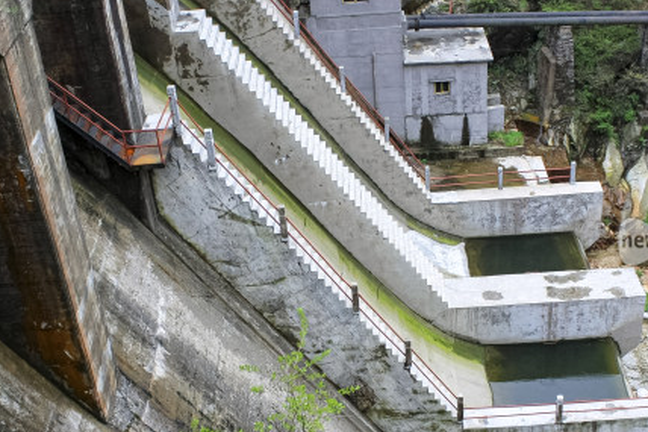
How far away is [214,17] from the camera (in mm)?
17211

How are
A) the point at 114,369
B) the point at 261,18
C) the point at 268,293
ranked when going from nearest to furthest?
the point at 114,369
the point at 268,293
the point at 261,18

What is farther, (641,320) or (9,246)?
(641,320)

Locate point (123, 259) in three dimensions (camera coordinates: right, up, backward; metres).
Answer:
(-2.81, -0.62, -11.62)

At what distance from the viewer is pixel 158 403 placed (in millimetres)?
10981

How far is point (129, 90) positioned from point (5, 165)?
13.0 feet

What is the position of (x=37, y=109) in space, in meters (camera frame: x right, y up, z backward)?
(-3.01, 1.11, -8.78)

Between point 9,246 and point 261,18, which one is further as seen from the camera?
point 261,18

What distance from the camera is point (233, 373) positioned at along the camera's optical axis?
1191 centimetres

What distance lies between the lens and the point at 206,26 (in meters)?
15.1

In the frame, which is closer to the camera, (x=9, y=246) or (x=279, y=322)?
(x=9, y=246)

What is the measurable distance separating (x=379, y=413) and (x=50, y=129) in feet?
22.9

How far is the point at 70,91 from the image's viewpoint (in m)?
11.8

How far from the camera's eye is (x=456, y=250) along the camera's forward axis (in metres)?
18.0

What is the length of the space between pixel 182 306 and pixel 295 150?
4.07 meters

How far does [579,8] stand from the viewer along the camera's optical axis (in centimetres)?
2262

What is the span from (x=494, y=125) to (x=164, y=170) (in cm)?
1155

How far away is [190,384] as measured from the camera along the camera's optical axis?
11.3 meters

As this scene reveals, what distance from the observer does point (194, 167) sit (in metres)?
12.2

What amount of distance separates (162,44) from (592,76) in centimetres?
1219

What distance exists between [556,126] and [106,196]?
533 inches

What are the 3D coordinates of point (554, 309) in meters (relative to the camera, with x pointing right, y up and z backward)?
(4.22, -1.72, -14.91)

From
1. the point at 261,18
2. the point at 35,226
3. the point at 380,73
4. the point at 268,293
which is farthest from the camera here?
the point at 380,73
